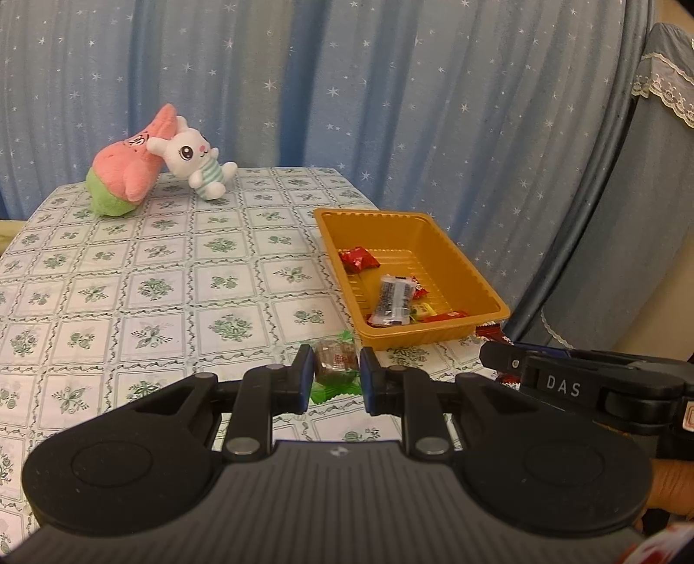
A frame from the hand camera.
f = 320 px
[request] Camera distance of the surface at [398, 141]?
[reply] 35.4 in
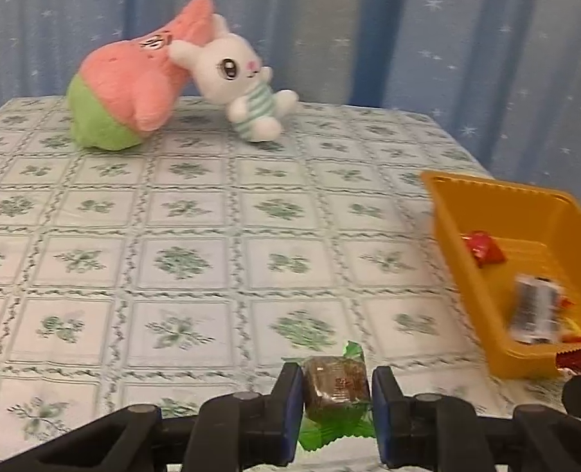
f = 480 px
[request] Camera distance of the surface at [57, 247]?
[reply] 17.0 in
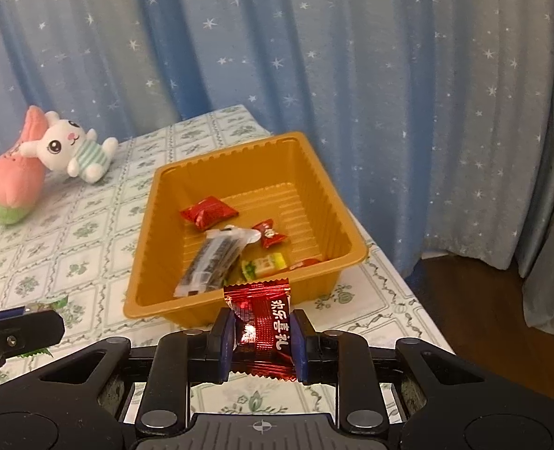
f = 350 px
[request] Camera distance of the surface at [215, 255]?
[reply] 13.1 in
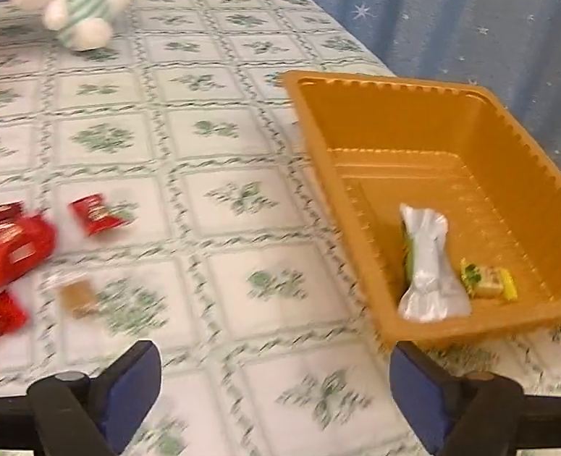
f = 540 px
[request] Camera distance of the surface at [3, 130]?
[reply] 16.5 in
